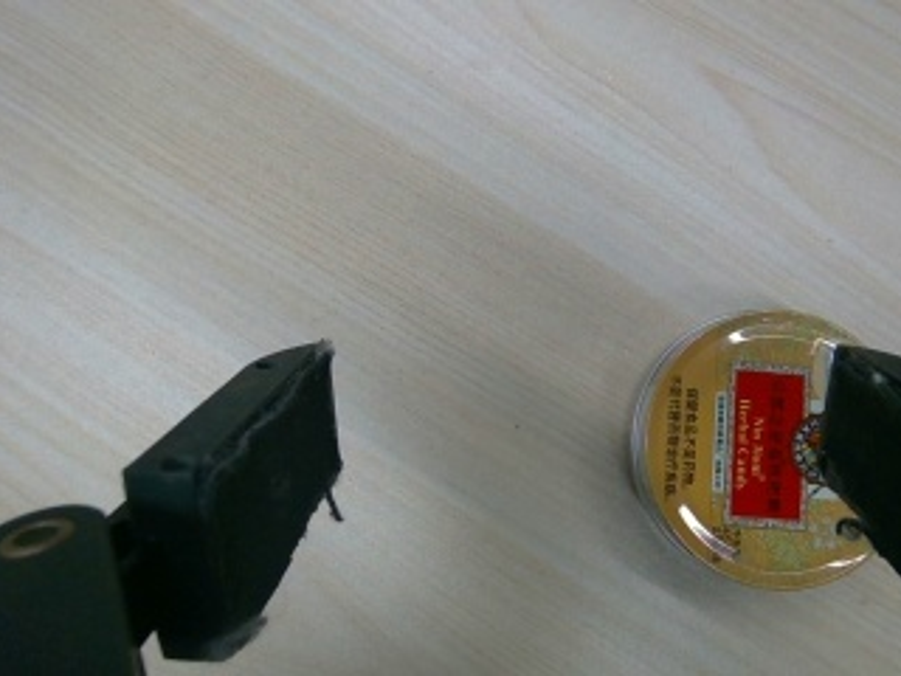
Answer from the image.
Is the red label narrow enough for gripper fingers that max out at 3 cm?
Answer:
yes
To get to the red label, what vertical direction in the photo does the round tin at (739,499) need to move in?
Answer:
up
